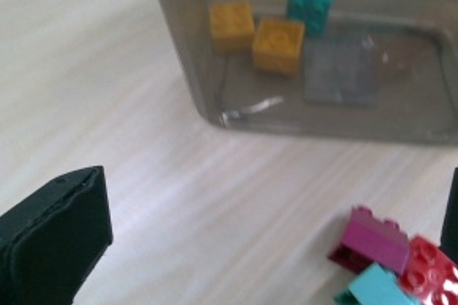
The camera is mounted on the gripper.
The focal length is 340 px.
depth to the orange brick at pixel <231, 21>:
147 millimetres
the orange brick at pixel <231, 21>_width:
19 millimetres
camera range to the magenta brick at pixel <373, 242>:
165 millimetres
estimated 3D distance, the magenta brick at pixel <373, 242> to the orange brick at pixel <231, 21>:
122 millimetres
